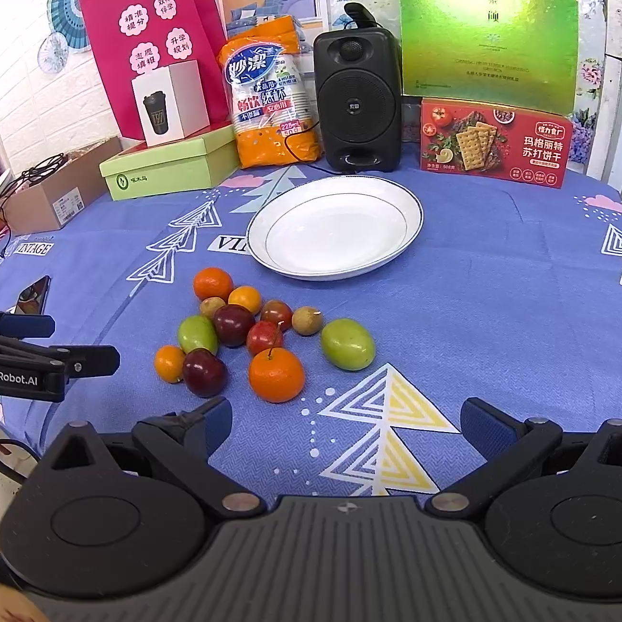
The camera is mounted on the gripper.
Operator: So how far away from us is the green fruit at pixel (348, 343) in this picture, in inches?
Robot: 10 inches
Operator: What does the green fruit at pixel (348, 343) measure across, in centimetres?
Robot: 4 centimetres
